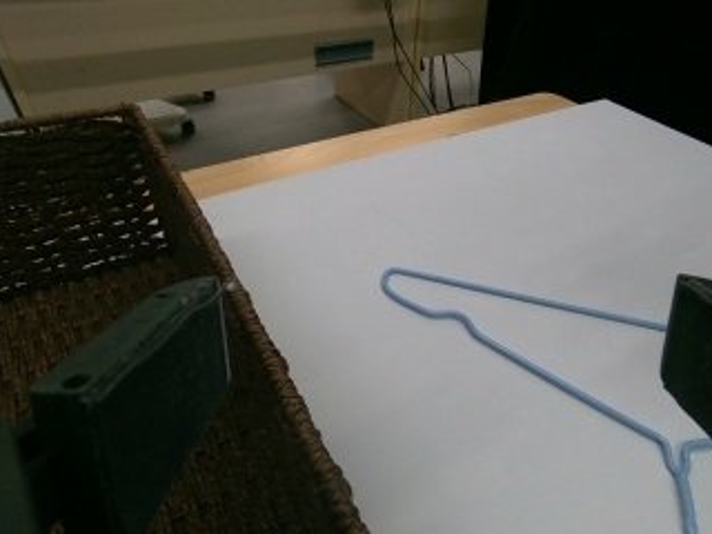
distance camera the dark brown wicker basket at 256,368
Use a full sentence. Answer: In this image, the depth of the dark brown wicker basket at 256,368 is roughly 6.7 in.
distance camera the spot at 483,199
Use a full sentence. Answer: In this image, the depth of the spot at 483,199 is roughly 18.2 in.
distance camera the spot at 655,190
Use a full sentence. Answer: In this image, the depth of the spot at 655,190 is roughly 18.7 in.
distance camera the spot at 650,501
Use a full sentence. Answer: In this image, the depth of the spot at 650,501 is roughly 9.4 in.
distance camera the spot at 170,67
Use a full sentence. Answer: In this image, the depth of the spot at 170,67 is roughly 53.1 in.
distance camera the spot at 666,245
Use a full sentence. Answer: In this image, the depth of the spot at 666,245 is roughly 15.9 in.
